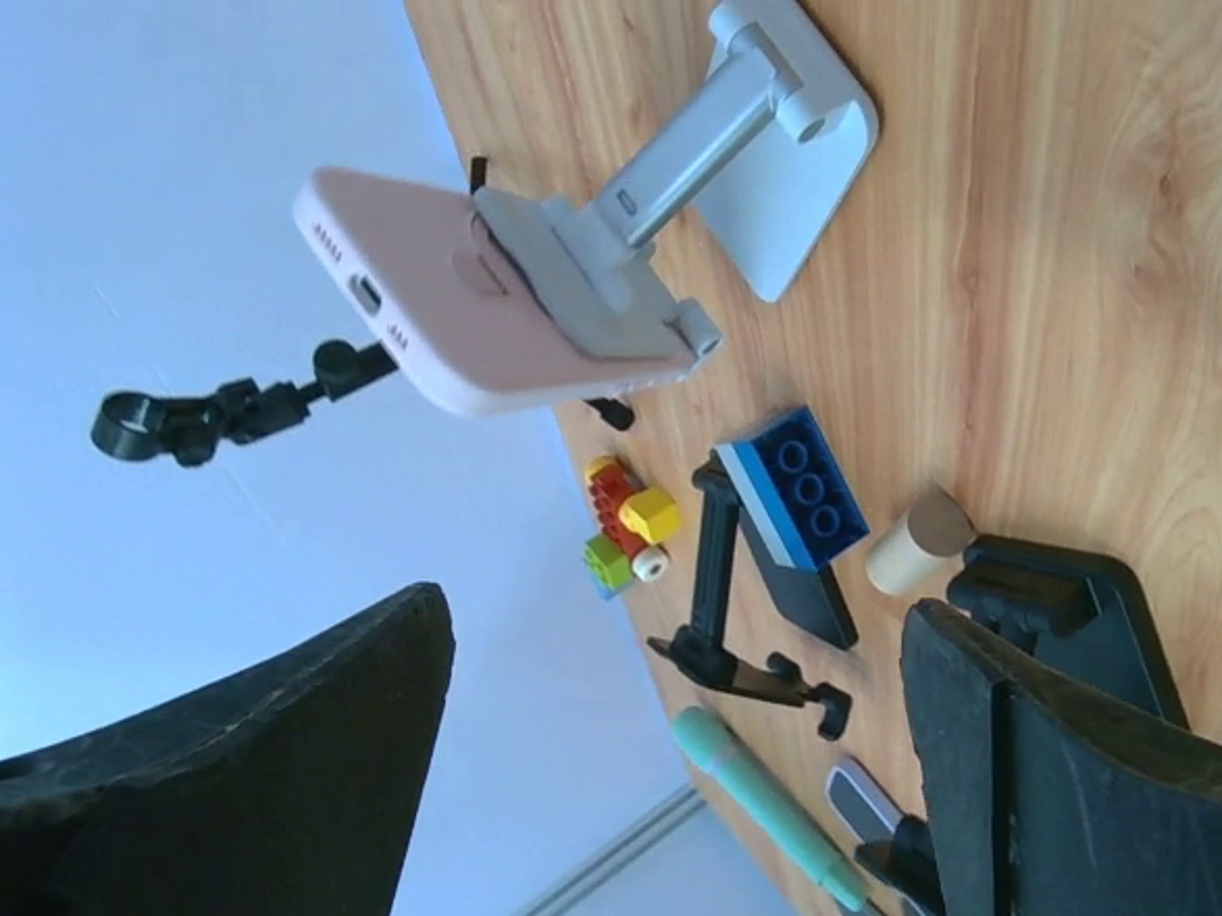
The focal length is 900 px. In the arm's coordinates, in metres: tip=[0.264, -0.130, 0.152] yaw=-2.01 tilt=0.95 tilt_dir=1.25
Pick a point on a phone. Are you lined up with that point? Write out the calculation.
Phone: pixel (421, 269)
Spot straight below the gripper: (1204, 260)
Gap right in the picture ≈ -0.127 m
Gap up in the picture ≈ -0.021 m
Picture right, in the arm's axes = (cos(yaw), sin(yaw)) = (cos(-2.01), sin(-2.01)) = (-0.425, -0.905)
Picture up, in the arm's axes = (-sin(yaw), cos(yaw)) = (0.905, -0.425)
Move = gap right × picture right + gap up × picture up = -0.127 × (-0.425, -0.905) + (-0.021) × (0.905, -0.425) = (0.035, 0.124) m
Target = tip + move = (0.264, -0.130) + (0.035, 0.124) = (0.299, -0.006) m
Length of the move = √(0.035² + 0.124²) = 0.129 m
Lined up (within 0.02 m)? 0.129 ≥ 0.02, so no
